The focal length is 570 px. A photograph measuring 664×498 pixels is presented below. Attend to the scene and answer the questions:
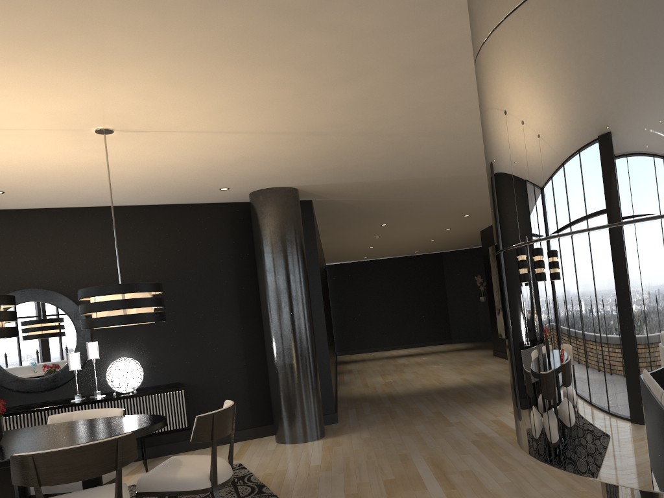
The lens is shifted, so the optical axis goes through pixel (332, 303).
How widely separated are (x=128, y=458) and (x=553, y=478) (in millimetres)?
2881

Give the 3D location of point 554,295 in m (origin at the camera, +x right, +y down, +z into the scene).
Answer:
(0.55, -0.02, 1.43)

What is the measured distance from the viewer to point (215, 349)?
21.2ft

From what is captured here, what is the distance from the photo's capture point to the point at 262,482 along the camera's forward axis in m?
4.79

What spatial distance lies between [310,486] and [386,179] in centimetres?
343

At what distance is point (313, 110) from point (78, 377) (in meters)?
3.82

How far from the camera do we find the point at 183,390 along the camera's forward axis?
225 inches

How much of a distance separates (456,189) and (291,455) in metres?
3.95

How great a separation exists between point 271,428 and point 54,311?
2.65m

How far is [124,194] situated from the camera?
5674mm

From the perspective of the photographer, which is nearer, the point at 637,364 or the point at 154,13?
the point at 637,364

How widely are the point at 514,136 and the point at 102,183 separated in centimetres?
452

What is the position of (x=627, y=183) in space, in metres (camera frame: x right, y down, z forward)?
(0.64, -0.26, 1.24)

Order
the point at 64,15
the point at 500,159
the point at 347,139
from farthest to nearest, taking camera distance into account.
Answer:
1. the point at 347,139
2. the point at 64,15
3. the point at 500,159

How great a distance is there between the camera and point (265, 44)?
9.48 feet

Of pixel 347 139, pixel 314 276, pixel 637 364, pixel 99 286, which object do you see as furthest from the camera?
pixel 314 276

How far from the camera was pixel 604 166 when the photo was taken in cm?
128

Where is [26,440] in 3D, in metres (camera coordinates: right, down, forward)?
(-1.90, 0.85, 3.55)

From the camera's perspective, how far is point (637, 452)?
1.27m

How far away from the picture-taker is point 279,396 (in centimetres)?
611

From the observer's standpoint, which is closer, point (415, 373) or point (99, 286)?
point (99, 286)

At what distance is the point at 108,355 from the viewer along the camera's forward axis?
6034mm

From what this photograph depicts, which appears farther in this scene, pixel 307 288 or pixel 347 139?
pixel 307 288
